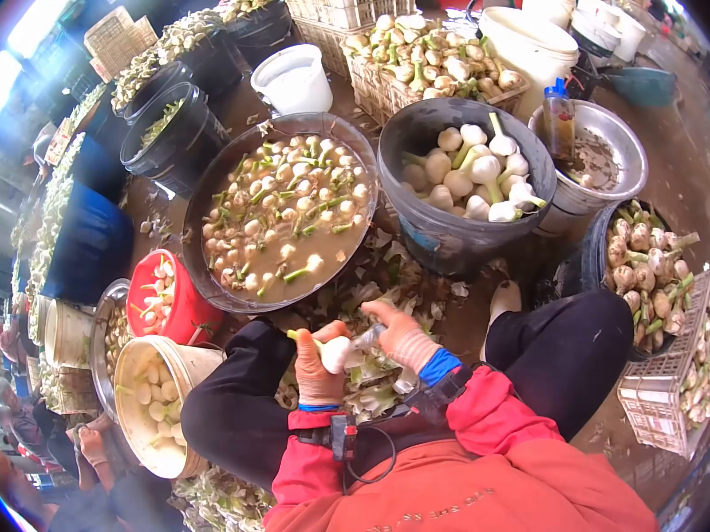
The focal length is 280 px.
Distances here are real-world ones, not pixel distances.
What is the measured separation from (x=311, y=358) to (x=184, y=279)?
0.473 metres

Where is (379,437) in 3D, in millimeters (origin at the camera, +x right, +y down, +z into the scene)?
(40, 283, 389)

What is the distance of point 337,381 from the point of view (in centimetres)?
40.0

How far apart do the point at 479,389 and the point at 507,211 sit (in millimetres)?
318

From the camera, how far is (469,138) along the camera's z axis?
0.483 meters

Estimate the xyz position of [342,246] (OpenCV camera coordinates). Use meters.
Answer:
(-0.031, -0.047, 0.667)

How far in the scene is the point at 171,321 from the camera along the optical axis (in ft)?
1.845

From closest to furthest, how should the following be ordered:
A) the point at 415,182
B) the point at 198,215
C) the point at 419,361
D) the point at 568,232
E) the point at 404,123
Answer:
the point at 419,361 < the point at 404,123 < the point at 415,182 < the point at 568,232 < the point at 198,215

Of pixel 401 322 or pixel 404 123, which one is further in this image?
pixel 404 123

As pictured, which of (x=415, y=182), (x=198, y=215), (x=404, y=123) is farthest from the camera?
(x=198, y=215)

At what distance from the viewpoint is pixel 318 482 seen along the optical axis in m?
0.282

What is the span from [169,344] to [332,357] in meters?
0.346

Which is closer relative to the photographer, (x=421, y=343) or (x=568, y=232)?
(x=421, y=343)

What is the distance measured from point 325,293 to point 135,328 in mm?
602

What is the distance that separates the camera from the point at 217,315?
717mm

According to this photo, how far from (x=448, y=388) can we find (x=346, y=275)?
478 millimetres

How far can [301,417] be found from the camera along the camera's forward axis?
1.140 feet

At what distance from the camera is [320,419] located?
343 millimetres

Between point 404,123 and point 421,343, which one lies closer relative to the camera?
point 421,343

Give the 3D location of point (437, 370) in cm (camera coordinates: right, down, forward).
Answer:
(11.2, 14.2, 34.3)

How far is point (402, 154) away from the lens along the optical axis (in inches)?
22.71

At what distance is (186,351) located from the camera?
1.548 ft

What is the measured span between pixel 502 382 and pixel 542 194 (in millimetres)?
357
